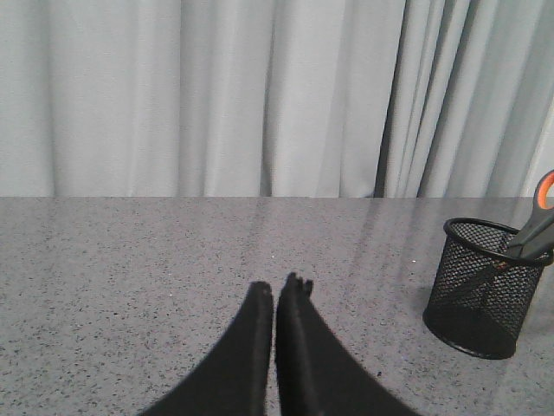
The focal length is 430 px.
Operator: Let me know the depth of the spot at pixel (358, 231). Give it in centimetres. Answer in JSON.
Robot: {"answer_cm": 60.6}
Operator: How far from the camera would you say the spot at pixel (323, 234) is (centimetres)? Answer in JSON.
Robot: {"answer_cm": 57.5}
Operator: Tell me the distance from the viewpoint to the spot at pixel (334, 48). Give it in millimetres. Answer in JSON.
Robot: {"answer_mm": 630}
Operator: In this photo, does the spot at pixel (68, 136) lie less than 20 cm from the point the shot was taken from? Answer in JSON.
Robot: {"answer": false}
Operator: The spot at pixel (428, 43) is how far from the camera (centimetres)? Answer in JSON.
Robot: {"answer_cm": 72.0}
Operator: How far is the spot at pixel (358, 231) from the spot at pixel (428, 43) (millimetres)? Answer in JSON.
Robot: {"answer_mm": 353}
